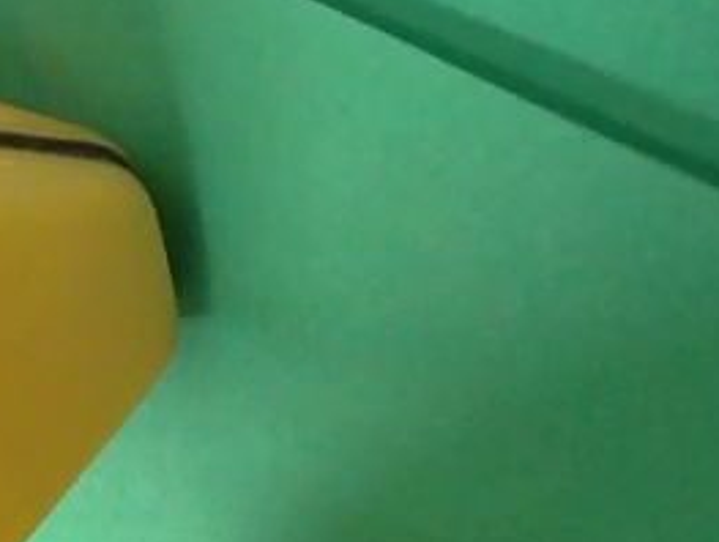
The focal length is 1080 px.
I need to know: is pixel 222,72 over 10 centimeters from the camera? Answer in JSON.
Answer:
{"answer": false}
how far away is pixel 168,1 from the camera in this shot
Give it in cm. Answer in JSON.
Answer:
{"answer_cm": 7.9}
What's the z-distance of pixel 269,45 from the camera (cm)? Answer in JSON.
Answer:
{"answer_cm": 7.6}
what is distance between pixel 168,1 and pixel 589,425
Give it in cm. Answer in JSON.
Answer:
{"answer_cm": 4.2}
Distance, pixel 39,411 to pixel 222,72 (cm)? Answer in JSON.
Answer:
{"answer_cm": 2.8}
